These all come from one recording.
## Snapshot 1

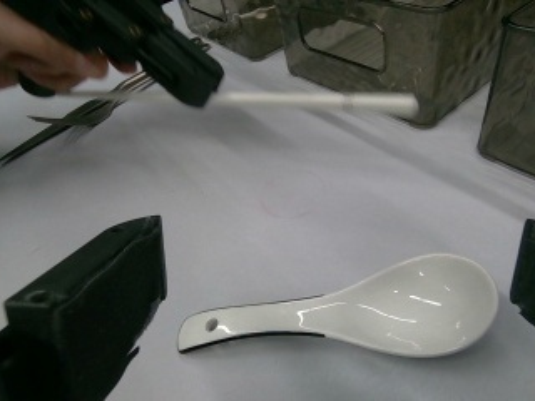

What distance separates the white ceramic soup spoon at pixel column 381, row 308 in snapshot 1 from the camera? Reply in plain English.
Approximately 14.9 centimetres.
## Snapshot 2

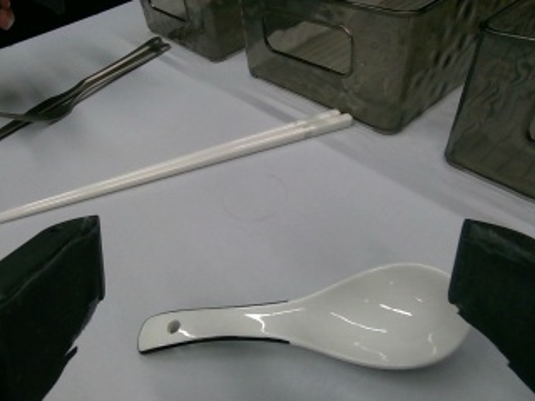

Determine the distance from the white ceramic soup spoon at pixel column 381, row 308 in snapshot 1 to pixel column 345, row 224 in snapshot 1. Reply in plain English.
About 5.4 centimetres, straight-line.
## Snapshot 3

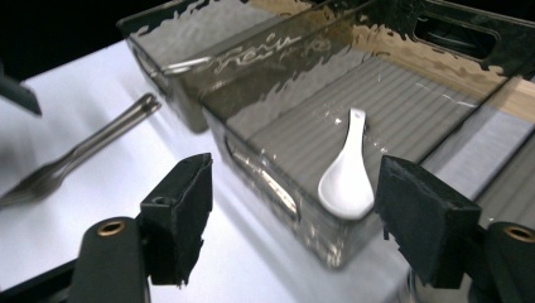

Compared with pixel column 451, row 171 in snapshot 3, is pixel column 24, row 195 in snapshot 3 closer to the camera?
no
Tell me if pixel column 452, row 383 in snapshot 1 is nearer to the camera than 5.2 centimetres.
no
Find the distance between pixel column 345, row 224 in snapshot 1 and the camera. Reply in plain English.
I'd say 19.1 centimetres.
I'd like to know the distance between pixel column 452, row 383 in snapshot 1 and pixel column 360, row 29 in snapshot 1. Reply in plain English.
About 32.3 centimetres apart.
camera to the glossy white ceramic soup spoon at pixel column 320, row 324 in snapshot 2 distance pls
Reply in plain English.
Close to 15.1 centimetres.
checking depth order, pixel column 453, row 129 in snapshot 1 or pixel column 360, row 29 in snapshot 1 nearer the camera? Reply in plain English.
Pixel column 453, row 129 in snapshot 1, it seems.
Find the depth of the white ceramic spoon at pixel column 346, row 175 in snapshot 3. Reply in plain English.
23.2 centimetres or so.
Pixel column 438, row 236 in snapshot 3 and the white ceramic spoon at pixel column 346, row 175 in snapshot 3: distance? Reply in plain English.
Estimated: 16.5 centimetres.
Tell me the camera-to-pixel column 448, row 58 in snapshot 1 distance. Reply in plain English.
Close to 20.5 centimetres.
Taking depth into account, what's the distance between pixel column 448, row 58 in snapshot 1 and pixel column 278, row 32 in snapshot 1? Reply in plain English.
Looks like 18.8 centimetres.
